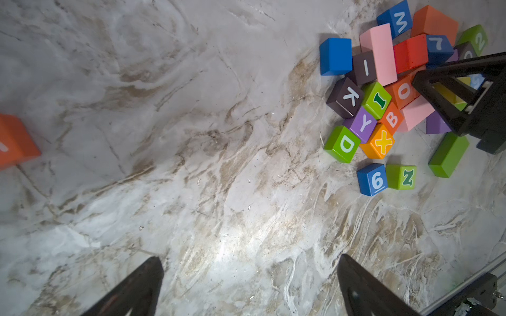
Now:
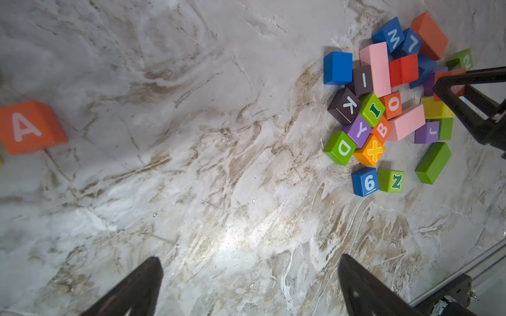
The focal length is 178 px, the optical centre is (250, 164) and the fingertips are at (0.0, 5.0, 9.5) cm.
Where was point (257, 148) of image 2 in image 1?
[250, 150]
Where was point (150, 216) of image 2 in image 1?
[136, 230]
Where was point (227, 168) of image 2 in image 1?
[218, 174]
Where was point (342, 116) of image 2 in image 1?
[343, 109]
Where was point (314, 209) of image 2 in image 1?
[316, 212]
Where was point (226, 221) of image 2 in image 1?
[220, 230]
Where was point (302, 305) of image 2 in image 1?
[308, 315]
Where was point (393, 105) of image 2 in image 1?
[403, 93]
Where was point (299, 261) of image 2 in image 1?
[303, 268]
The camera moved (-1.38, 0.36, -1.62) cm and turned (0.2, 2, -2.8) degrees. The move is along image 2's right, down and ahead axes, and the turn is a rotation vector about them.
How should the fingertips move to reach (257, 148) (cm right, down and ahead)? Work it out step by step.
In image 1: (250, 150)
Lens distortion: small
Without the rotation = (250, 150) rotated by (-0.2, -2, 2.8) degrees = (244, 150)
Shift in x = 244 - 257 = -13 px
Pixels from centre = 244 - 250 = -6 px
Depth = (focal length * move right - pixels from centre * move ahead) / shift = (178 * (-1.38) - (-6) * (-1.62)) / (-13) = (-245.64 - 9.72) / (-13) = -255.36 / (-13) = 19.6 cm
Right of the camera: about 0.8 cm
Down from the camera: about -1.6 cm
From the fingertips = (right, down, depth) - fingertips = (0.8, -1.6, 19.6) - (0.0, 5.0, 9.5) = (0.8, -6.6, 10.1) cm
Between the fingers? no
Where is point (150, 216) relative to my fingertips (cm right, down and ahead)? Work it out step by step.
In image 1: (136, 230)
Lens distortion: small
Without the rotation = (136, 230) rotated by (-0.2, -2, 2.8) degrees = (124, 226)
Shift in x = 124 - 150 = -26 px
Pixels from centre = 124 - 250 = -126 px
Depth = (focal length * move right - pixels from centre * move ahead) / shift = (178 * (-1.38) - (-126) * (-1.62)) / (-26) = (-245.64 - 204.12) / (-26) = -449.76 / (-26) = 17.3 cm
Right of the camera: about -9.7 cm
Down from the camera: about 4.8 cm
From the fingertips = (right, down, depth) - fingertips = (-9.7, 4.8, 17.3) - (0.0, 5.0, 9.5) = (-9.7, -0.2, 7.8) cm
Between the fingers? no
